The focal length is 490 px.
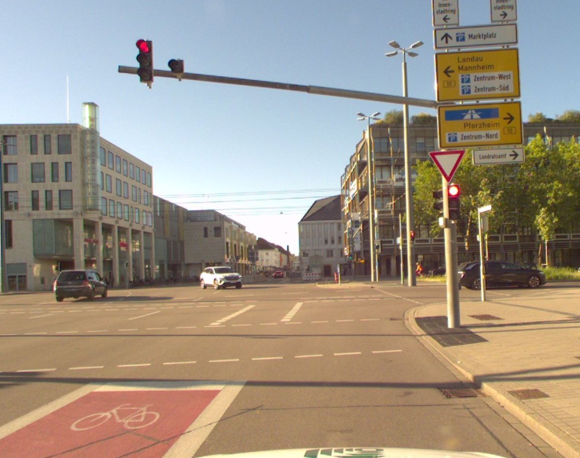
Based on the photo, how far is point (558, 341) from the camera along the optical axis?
7.89 meters

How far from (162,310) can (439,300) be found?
10.8 meters

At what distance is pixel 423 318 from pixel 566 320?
3.57m

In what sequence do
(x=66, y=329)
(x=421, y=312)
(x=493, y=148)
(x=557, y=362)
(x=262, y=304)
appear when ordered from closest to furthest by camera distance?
(x=557, y=362)
(x=493, y=148)
(x=66, y=329)
(x=421, y=312)
(x=262, y=304)

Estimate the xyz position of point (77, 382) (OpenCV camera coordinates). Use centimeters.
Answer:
(-280, 205, 671)

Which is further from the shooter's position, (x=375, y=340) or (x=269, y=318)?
(x=269, y=318)

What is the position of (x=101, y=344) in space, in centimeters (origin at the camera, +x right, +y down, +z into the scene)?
(-376, 234, 1015)

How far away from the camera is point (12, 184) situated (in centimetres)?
6537

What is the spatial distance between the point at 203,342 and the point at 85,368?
2.56 m

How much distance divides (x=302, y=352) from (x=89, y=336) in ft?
18.3

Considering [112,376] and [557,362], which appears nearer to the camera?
[557,362]

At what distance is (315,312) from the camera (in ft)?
50.2

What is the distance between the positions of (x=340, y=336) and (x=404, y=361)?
2603 mm

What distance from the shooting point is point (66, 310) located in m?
20.3

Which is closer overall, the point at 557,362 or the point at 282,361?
the point at 557,362

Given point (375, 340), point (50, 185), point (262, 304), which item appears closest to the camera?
point (375, 340)

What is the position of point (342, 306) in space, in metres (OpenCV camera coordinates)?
(2.00, 2.85, 17.67)

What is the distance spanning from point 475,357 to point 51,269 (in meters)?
71.1

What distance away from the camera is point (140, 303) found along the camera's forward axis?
75.3 ft

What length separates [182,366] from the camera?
7.62m

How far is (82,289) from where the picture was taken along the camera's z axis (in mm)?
25023

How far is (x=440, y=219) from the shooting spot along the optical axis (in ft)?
216

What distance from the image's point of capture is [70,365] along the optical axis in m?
7.97
